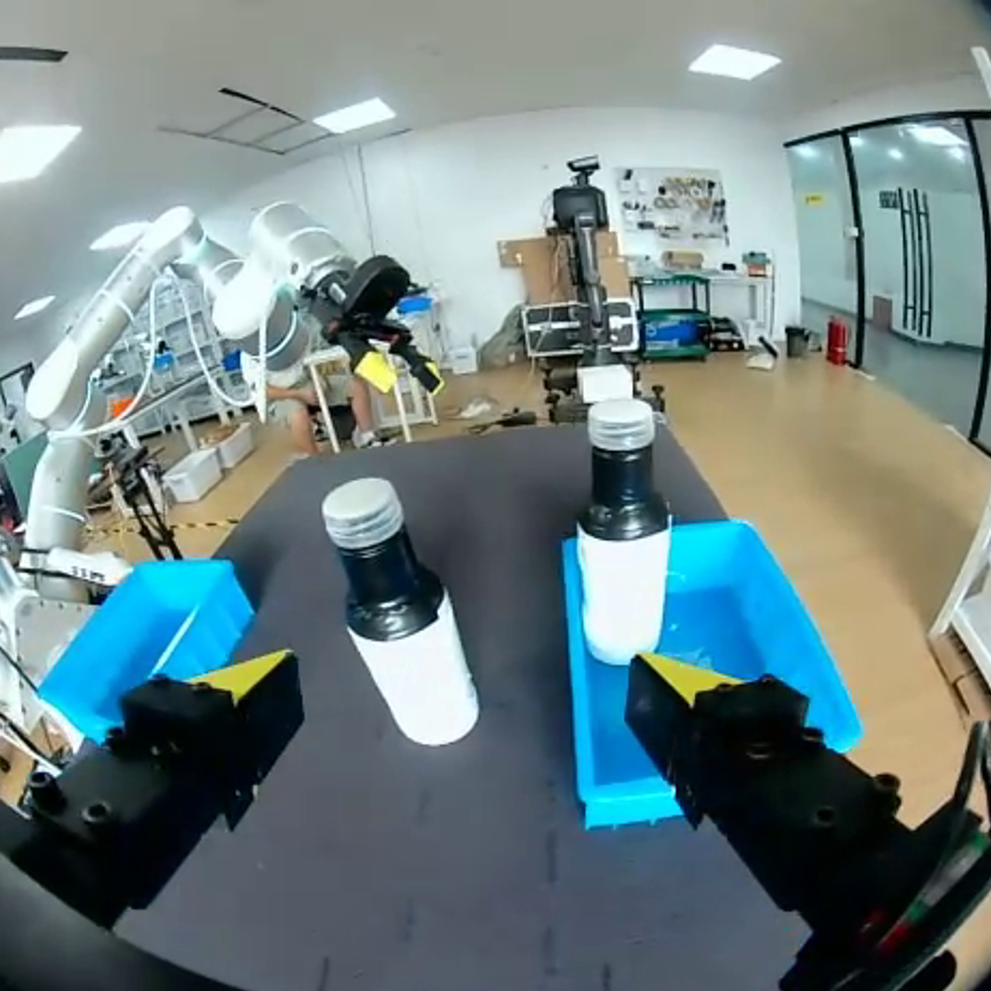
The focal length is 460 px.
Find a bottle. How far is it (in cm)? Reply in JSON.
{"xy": [402, 620], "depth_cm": 23.8}
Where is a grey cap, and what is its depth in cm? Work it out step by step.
Position in the image: (363, 513)
Opposite edges: (327, 525), (398, 501)
Apparent span = √((398 − 327)² + (525 − 501)²) = 75 px
Real span ≈ 3.8 cm
Depth = focal length × real span / apparent span = 460 × 3.8 / 75 = 23.3 cm
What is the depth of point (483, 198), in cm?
353.3
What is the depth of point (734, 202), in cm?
318.4
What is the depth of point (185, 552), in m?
2.147
